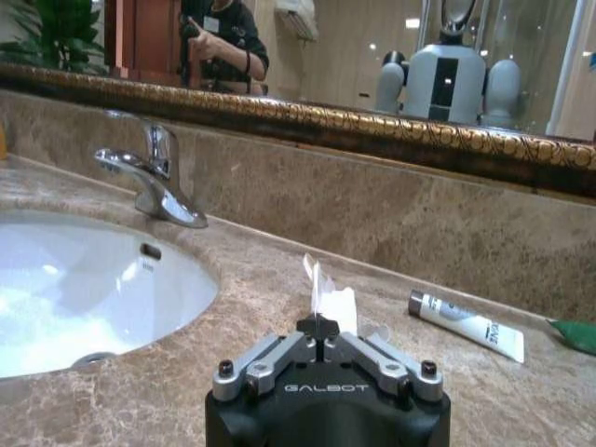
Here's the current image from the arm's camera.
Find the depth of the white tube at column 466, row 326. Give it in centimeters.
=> Somewhere near 32.1 cm.
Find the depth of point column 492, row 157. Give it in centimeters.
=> Somewhere near 40.9 cm.
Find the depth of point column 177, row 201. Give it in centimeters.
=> Somewhere near 51.2 cm.
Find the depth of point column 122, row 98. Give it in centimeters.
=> Somewhere near 63.7 cm.
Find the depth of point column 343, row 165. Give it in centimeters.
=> Somewhere near 48.9 cm.
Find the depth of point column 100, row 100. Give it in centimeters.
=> Somewhere near 66.6 cm.
